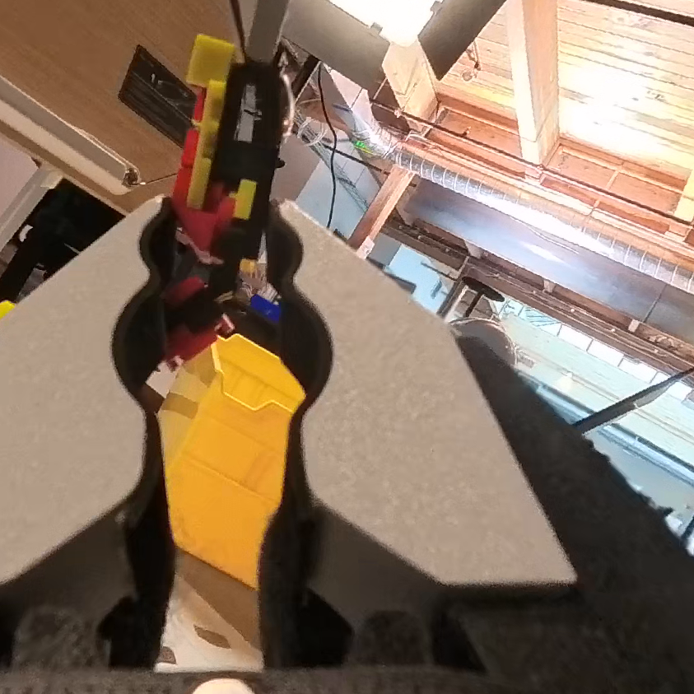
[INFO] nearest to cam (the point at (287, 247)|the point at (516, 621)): The point at (516, 621).
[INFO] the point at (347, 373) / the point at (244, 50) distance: 7.5 centimeters.
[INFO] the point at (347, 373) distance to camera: 9.1 centimeters.
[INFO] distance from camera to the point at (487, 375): 9.4 centimeters.
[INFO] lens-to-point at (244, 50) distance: 12.6 centimeters.
